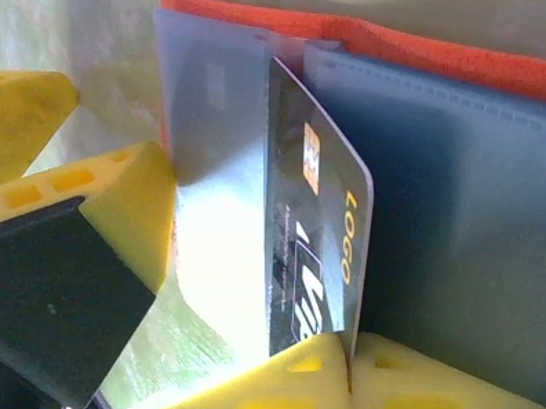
Imagine someone sliding the card holder at pixel <498, 214> over to the dark credit card at pixel <317, 198>. Right or left, in the image? -> Left
Down or up in the image: which way moves the gripper away from the card holder at pixel <498, 214>? -> Down
If we drive the gripper forward 0.032 m, do the fingertips stop short of the point where they'd be even with the dark credit card at pixel <317, 198>? -> No
